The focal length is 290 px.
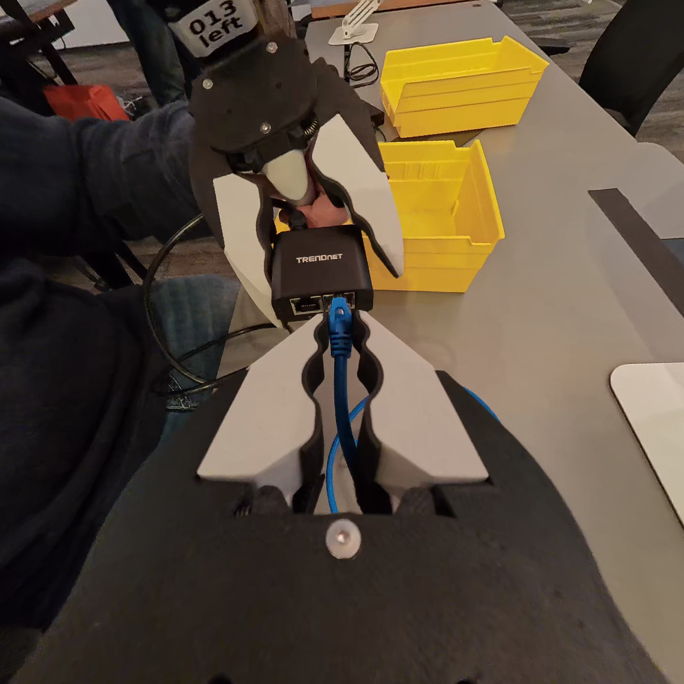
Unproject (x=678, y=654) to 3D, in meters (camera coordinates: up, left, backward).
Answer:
(-0.227, -0.244, -0.208)

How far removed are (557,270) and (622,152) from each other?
1.217 feet

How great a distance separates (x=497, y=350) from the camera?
1.145 ft

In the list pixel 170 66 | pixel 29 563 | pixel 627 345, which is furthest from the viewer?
pixel 170 66

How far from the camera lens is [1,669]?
0.607 ft

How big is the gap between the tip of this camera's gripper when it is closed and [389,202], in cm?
6.6

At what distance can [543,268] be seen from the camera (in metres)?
0.410

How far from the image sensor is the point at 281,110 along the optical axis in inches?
6.17

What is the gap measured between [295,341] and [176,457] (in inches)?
2.12

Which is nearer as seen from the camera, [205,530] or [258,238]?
[205,530]

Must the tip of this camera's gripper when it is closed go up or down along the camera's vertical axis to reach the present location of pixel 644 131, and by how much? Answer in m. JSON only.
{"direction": "up", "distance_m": 1.320}

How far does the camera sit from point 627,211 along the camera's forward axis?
456 millimetres

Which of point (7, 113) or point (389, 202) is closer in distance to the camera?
point (389, 202)

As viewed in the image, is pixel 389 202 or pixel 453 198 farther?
pixel 453 198

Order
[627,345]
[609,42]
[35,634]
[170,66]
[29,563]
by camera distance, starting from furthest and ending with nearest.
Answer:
[170,66] → [609,42] → [627,345] → [29,563] → [35,634]

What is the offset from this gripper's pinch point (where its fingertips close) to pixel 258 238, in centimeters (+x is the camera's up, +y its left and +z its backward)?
(4.4, 4.8, -1.1)

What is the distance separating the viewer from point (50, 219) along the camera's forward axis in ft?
0.988

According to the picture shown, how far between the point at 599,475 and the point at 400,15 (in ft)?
5.647

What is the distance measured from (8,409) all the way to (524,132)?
2.993 feet

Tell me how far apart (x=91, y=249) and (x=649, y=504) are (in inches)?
25.83

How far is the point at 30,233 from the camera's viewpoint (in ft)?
0.979

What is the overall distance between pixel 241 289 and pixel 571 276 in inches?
18.61

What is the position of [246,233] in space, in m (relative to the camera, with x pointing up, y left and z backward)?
(0.062, 0.055, -0.164)

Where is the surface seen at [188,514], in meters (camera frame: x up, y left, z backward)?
(-0.034, 0.030, -0.056)

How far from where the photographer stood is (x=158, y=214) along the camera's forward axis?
31.8 cm

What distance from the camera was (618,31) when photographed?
2.925ft

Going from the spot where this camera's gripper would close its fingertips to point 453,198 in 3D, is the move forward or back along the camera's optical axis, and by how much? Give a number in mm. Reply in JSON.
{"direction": "forward", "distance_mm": 319}
